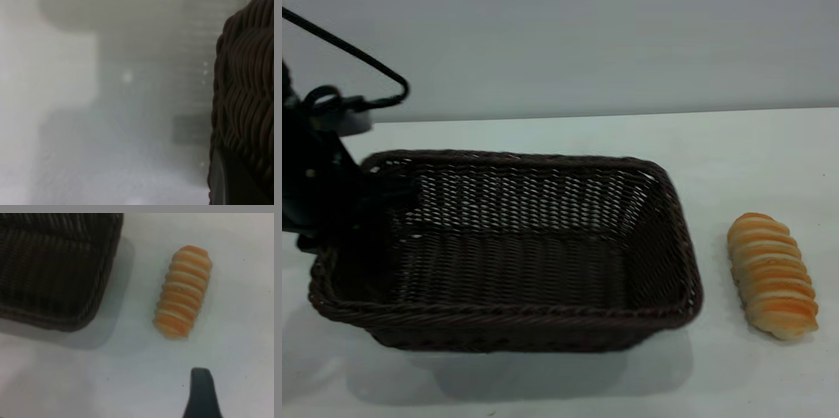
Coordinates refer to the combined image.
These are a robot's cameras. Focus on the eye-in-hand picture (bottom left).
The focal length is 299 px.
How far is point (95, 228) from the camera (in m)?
0.455
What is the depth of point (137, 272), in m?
0.484
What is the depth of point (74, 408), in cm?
41.5
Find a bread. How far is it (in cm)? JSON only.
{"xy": [183, 291], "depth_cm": 42.0}
